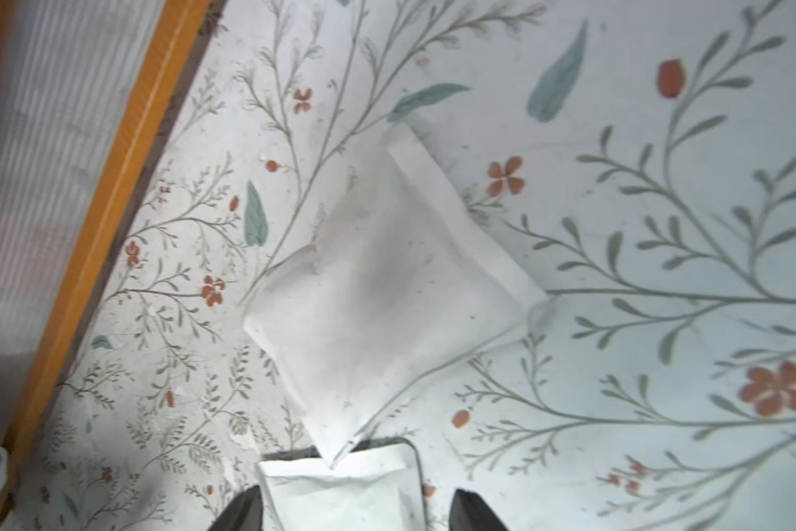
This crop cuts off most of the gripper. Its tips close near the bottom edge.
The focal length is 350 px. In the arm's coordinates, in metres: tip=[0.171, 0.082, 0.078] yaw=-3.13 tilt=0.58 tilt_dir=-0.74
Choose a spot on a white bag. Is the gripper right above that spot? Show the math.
White bag: pixel (350, 514)
Spot straight below the gripper: (432, 418)
Error right in the picture ≈ -0.040 m
Error up in the picture ≈ -0.053 m
Picture right, in the arm's axes = (cos(yaw), sin(yaw)) = (cos(-3.13), sin(-3.13)) = (-1.000, -0.012)
Picture up, in the arm's axes = (-sin(yaw), cos(yaw)) = (0.012, -1.000)
Move = error right × picture right + error up × picture up = -0.040 × (-1.000, -0.012) + (-0.053) × (0.012, -1.000) = (0.039, 0.053) m
Target = tip + move = (0.171, 0.082) + (0.039, 0.053) = (0.210, 0.135) m
Distance to move = √(0.039² + 0.053²) = 0.066 m
Lined up (within 0.02 m)? 0.066 ≥ 0.02, so no
